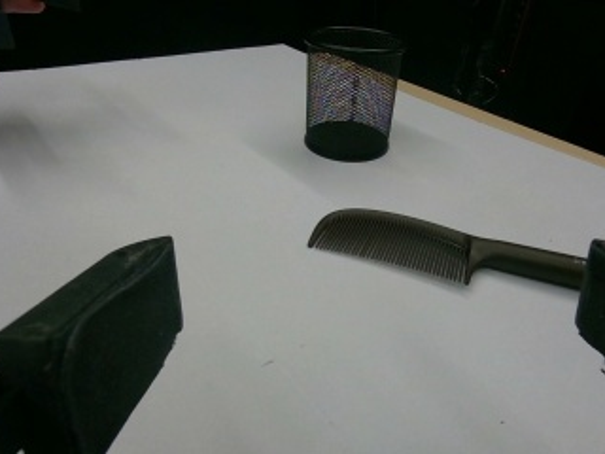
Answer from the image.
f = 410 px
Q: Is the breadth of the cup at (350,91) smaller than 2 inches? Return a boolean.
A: False
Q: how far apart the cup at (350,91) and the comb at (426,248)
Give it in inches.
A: 6.0
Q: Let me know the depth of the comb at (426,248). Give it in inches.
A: 10.5
